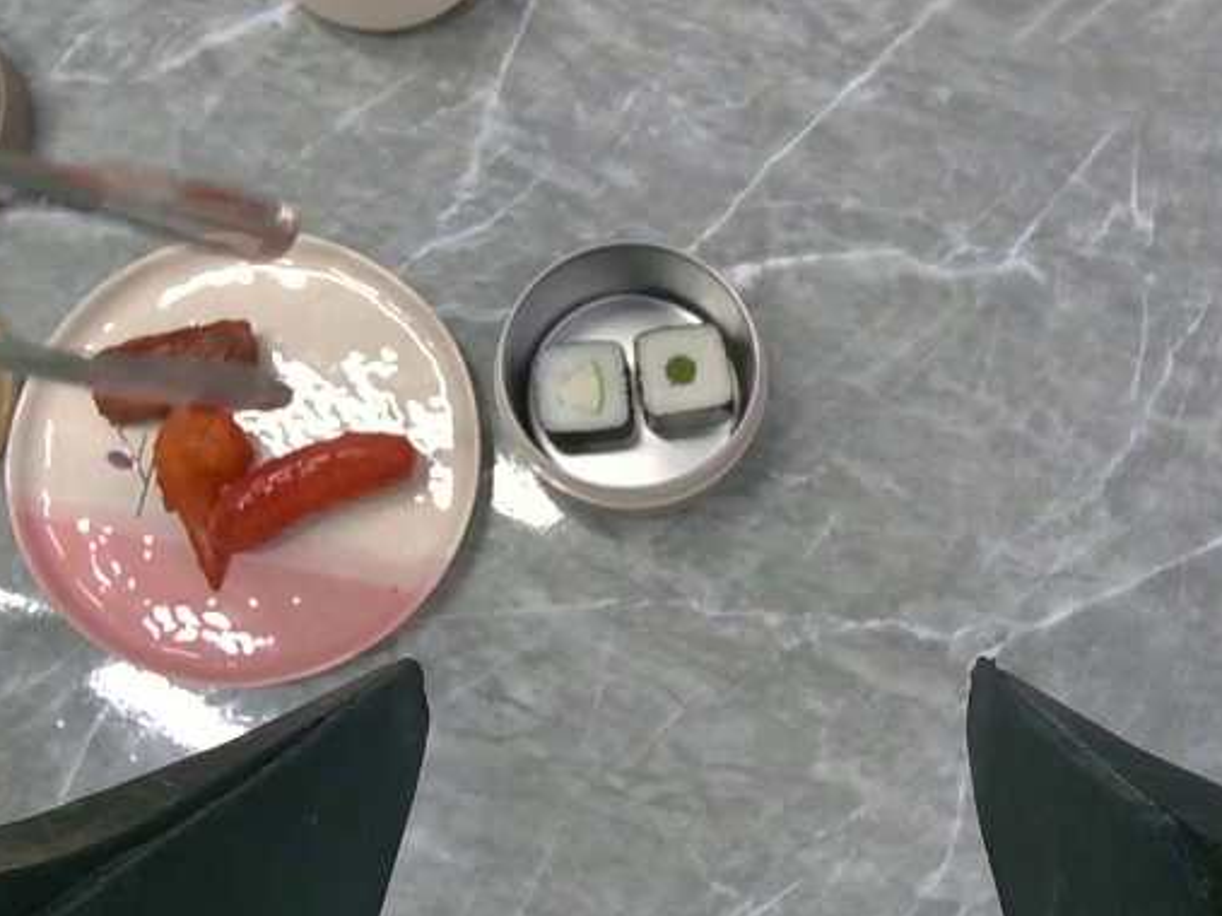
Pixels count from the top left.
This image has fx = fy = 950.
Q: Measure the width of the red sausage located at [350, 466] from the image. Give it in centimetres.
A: About 2.7 cm
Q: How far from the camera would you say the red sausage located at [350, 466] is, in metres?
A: About 0.407 m
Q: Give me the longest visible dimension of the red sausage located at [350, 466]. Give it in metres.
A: About 0.091 m
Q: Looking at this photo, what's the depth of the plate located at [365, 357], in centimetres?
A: About 43.7 cm
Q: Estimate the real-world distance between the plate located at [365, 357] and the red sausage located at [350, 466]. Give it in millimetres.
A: About 62 mm
